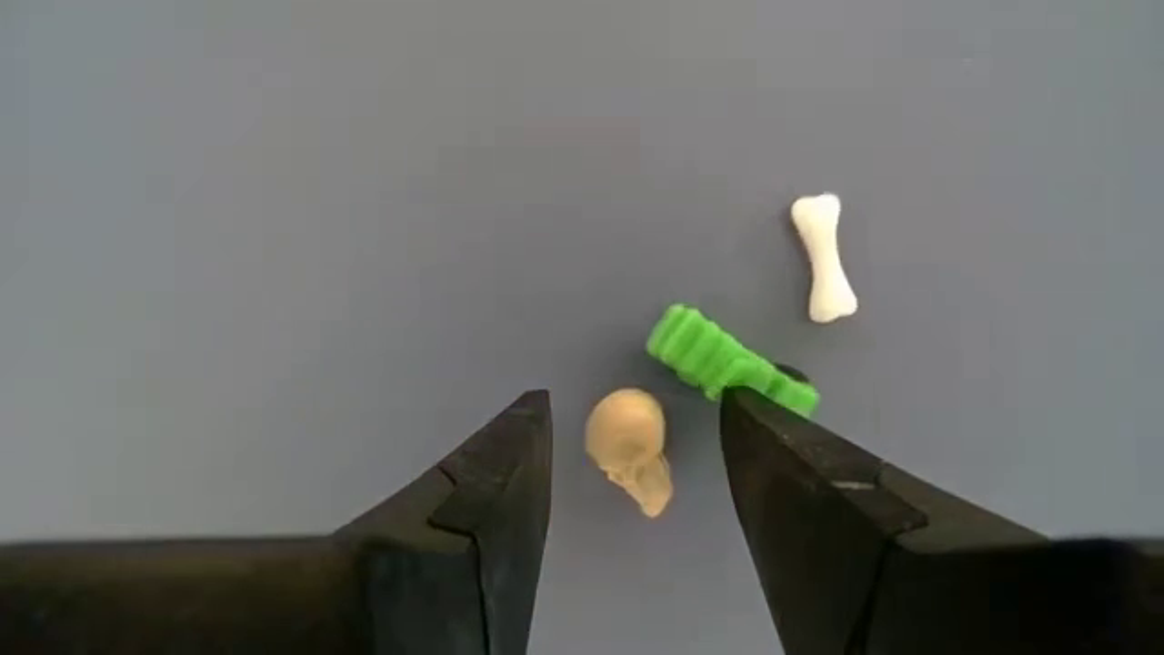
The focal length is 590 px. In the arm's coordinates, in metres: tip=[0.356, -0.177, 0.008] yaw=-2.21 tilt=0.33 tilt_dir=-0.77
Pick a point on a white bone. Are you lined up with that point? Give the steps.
White bone: at (824, 259)
Where the gripper would land: (635, 422)
Offset right in the image ≈ 0.040 m
Offset up in the image ≈ 0.032 m
Image right, in the arm's axes = (cos(yaw), sin(yaw)) = (cos(-2.21), sin(-2.21)) = (-0.597, -0.803)
Image up, in the arm's axes = (-sin(yaw), cos(yaw)) = (0.803, -0.597)
Move = offset right × image right + offset up × image up = 0.040 × (-0.597, -0.803) + 0.032 × (0.803, -0.597) = (0.002, -0.051) m
Target = tip + move = (0.356, -0.177) + (0.002, -0.051) = (0.358, -0.228) m
Distance to move = √(0.002² + (-0.051)²) = 0.051 m
Lined up (within 0.02 m)? 0.051 ≥ 0.02, so no
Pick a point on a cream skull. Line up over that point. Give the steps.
Cream skull: at (632, 448)
Where the gripper would land: (635, 422)
Offset right in the image ≈ -0.001 m
Offset up in the image ≈ -0.004 m
Image right, in the arm's axes = (cos(yaw), sin(yaw)) = (cos(-2.21), sin(-2.21)) = (-0.597, -0.803)
Image up, in the arm's axes = (-sin(yaw), cos(yaw)) = (0.803, -0.597)
Move = offset right × image right + offset up × image up = -0.001 × (-0.597, -0.803) + (-0.004) × (0.803, -0.597) = (-0.003, 0.003) m
Target = tip + move = (0.356, -0.177) + (-0.003, 0.003) = (0.353, -0.174) m
Distance to move = √((-0.003)² + 0.003²) = 0.004 m
Lined up before the move (within 0.02 m)? 0.004 < 0.02, so yes
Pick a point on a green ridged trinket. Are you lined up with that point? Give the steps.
Green ridged trinket: at (719, 357)
Where the gripper would land: (635, 422)
Offset right in the image ≈ 0.015 m
Offset up in the image ≈ 0.013 m
Image right, in the arm's axes = (cos(yaw), sin(yaw)) = (cos(-2.21), sin(-2.21)) = (-0.597, -0.803)
Image up, in the arm's axes = (-sin(yaw), cos(yaw)) = (0.803, -0.597)
Move = offset right × image right + offset up × image up = 0.015 × (-0.597, -0.803) + 0.013 × (0.803, -0.597) = (0.001, -0.020) m
Target = tip + move = (0.356, -0.177) + (0.001, -0.020) = (0.357, -0.197) m
Distance to move = √(0.001² + (-0.020)²) = 0.02002 m
Lined up (within 0.02 m)? 0.02002 ≥ 0.02, so no
